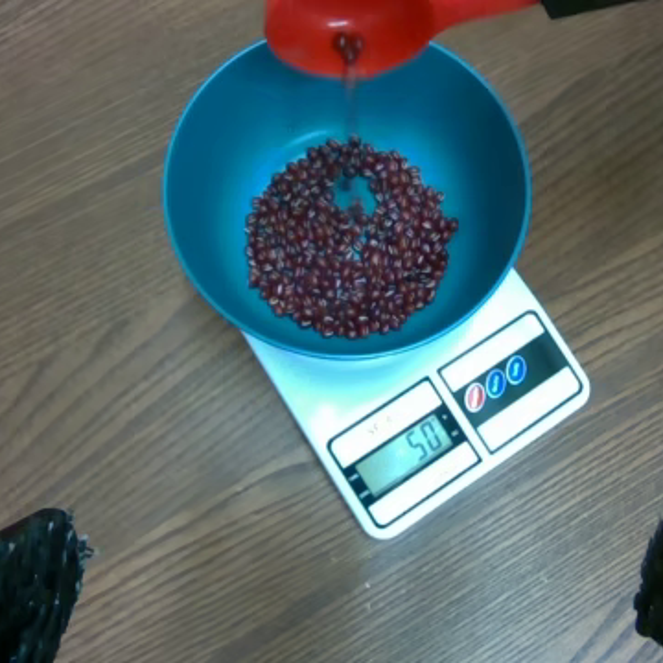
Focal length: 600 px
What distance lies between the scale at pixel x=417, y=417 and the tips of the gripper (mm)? 236mm.
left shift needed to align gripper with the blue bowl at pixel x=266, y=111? Yes.
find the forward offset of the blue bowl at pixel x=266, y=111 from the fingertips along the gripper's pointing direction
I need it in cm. 26cm.
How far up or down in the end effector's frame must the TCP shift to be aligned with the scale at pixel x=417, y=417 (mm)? 114mm down.
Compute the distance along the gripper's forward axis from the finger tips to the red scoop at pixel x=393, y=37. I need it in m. 0.19m.
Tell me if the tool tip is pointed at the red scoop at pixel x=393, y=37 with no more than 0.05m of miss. No.
